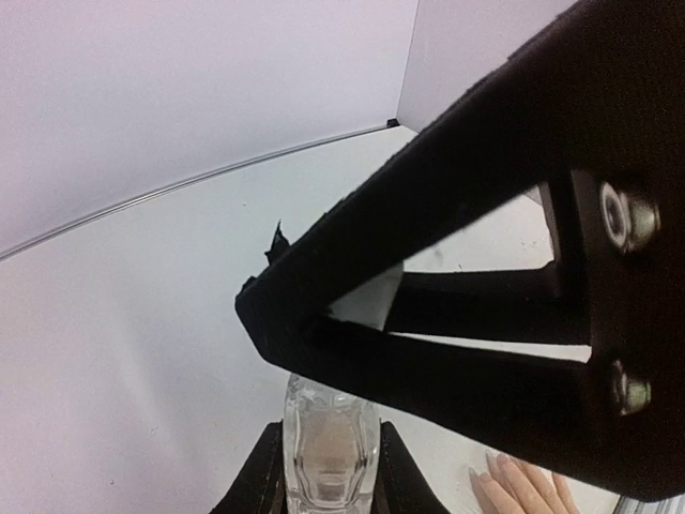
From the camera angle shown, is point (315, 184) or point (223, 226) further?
point (315, 184)

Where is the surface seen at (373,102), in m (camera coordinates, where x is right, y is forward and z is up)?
(0.091, 0.793, 0.342)

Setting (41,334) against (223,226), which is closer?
(41,334)

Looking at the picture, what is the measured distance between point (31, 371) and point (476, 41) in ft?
2.946

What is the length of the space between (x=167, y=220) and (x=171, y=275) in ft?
0.369

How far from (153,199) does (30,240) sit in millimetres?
223

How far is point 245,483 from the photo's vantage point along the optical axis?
62 mm

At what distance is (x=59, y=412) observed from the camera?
0.255 m

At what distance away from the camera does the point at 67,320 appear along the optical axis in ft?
1.093

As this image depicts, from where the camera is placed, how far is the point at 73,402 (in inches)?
10.54

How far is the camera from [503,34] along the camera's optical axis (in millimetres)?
576

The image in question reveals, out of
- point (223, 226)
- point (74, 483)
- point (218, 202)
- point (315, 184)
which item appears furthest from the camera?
point (315, 184)

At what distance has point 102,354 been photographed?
1.024 ft

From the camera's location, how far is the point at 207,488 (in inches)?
9.38

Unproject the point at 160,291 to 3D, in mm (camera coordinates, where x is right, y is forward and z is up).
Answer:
(-198, 383, -47)

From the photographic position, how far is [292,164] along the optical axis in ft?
2.055

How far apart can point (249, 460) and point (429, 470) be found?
264 mm

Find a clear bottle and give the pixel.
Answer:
(330, 439)
